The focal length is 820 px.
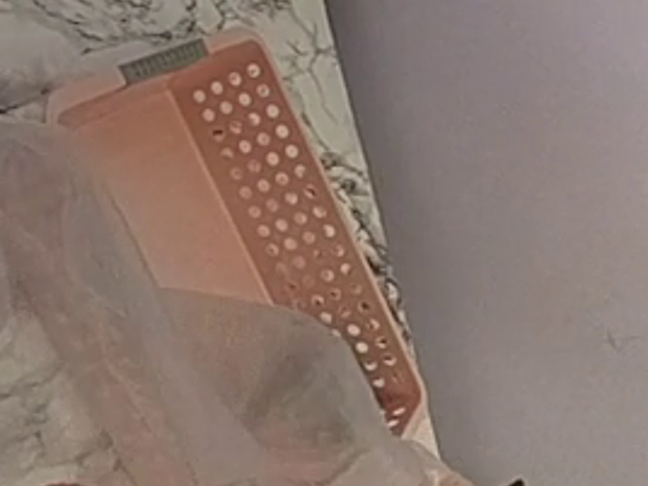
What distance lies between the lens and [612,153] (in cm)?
70.0

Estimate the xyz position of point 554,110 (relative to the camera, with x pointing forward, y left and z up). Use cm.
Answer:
(72.5, -21.3, 11.9)

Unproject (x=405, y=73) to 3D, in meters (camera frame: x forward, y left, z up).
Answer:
(0.799, -0.081, 0.168)

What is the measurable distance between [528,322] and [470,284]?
6.8 centimetres

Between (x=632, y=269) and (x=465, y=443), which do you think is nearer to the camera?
(x=632, y=269)

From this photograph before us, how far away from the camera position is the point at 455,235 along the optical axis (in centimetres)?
77.8

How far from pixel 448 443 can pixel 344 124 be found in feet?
1.078

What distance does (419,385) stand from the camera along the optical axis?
57.5 centimetres

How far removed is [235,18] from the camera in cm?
65.7

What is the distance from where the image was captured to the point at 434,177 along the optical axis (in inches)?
31.05

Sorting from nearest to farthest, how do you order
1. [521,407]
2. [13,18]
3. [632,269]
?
[13,18], [632,269], [521,407]

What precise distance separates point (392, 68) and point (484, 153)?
13.1 cm

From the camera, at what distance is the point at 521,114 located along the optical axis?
0.742 m

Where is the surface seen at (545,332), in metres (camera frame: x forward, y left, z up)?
(0.737, -0.204, -0.085)

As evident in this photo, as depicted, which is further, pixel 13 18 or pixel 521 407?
pixel 521 407

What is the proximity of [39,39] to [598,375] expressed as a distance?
548 mm

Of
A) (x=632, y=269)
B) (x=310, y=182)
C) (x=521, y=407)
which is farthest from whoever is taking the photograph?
(x=521, y=407)

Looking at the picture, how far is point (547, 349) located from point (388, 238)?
194 millimetres

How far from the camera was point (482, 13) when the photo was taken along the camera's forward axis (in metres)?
0.756

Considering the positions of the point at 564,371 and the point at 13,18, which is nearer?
the point at 13,18

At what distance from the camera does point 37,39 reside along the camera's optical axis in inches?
18.25

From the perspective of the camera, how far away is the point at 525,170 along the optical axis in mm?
741

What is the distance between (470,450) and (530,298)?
16.3cm
